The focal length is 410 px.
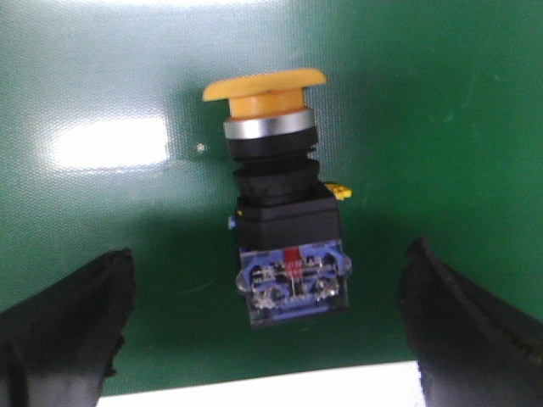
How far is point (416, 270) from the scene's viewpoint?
10.2cm

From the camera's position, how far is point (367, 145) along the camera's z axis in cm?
15.9

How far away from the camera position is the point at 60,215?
0.151 m

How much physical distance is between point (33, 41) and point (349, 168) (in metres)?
0.120

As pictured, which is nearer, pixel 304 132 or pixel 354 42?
pixel 304 132

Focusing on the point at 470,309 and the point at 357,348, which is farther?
the point at 357,348

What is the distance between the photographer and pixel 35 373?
0.071m

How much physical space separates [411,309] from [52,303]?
0.080 m

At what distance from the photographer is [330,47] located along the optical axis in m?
0.153

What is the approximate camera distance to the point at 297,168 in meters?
0.115

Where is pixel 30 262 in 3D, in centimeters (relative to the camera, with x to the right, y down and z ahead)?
(-8.8, 2.8, 15.2)

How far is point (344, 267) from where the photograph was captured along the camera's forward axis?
121mm

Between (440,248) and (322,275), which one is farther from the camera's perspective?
(440,248)

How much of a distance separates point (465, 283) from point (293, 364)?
0.103 meters

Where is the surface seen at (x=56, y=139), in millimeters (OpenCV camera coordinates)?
(-76, -16, 147)

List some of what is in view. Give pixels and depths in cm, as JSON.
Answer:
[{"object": "button", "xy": [284, 225], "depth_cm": 11.6}]

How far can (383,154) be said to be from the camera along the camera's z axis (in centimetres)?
16.0

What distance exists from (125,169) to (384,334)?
122mm
